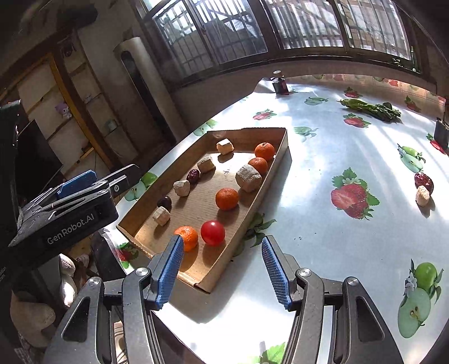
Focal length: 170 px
In this photo, the way the mandarin must go, left or right, to reach the cardboard tray located at <276, 165> is right.
Measured along the camera's axes, the move that sends the cherry tomato located at <212, 232> to where the mandarin located at <187, 237> is comes to 3cm left, 1cm down and 1cm forward.
The way the cardboard tray located at <276, 165> must go, vertically in the frame, to land at the cherry tomato located at <212, 232> is down.
